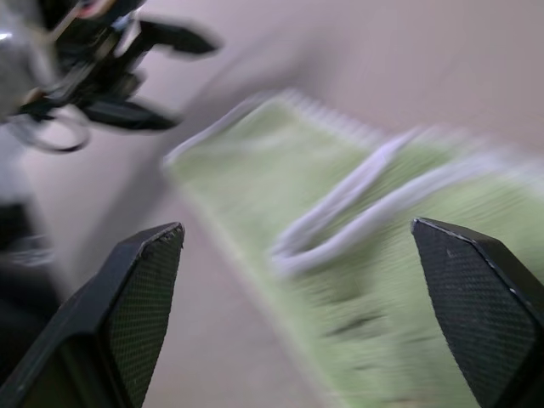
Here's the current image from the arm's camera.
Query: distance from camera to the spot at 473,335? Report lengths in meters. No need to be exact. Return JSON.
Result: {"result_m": 0.07}
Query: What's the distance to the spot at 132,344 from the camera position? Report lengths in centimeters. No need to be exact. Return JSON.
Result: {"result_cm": 6}
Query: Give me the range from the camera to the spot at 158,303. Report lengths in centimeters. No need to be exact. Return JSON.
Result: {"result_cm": 8}
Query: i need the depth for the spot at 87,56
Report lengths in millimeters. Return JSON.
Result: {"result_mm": 242}
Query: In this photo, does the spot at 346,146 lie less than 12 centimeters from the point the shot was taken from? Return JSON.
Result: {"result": false}
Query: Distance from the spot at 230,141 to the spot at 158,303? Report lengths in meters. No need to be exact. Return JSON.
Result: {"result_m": 0.22}
